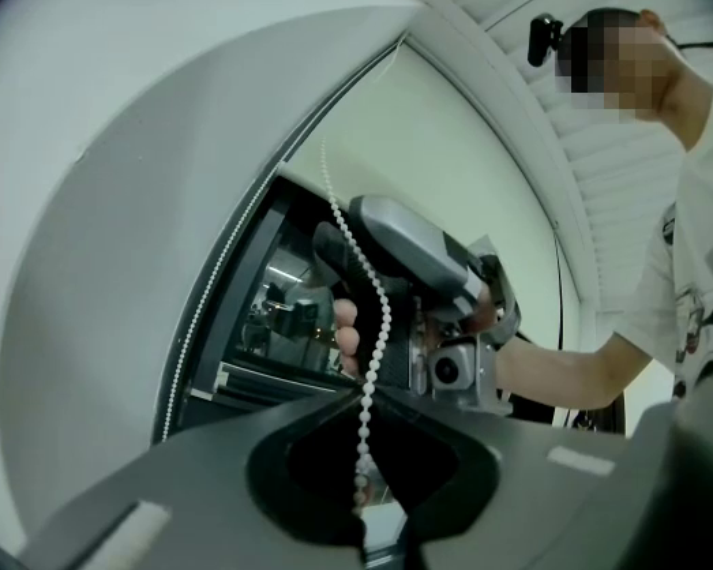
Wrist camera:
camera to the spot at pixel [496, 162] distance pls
Around 0.755 m.

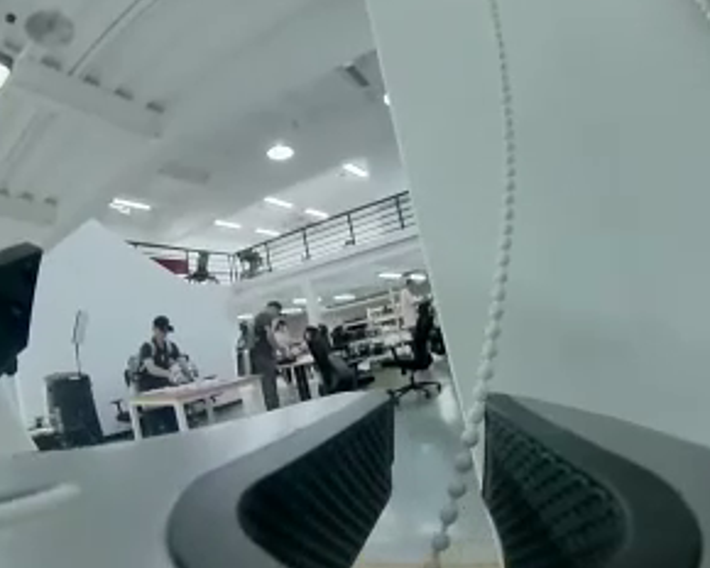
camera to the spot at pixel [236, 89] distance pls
Around 1.848 m.

